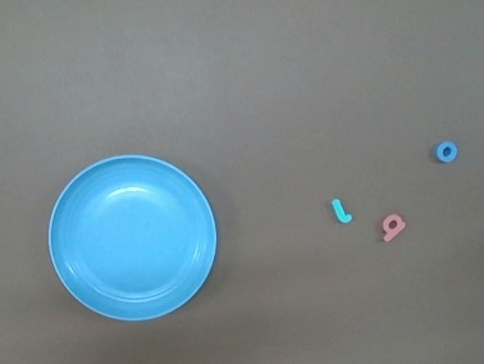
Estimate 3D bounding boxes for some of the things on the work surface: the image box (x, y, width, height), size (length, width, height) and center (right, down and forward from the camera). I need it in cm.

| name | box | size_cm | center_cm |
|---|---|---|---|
| blue plate | [49, 155, 167, 165] | [19.2, 19.2, 1.9] | [-13.0, 6.7, 58.3] |

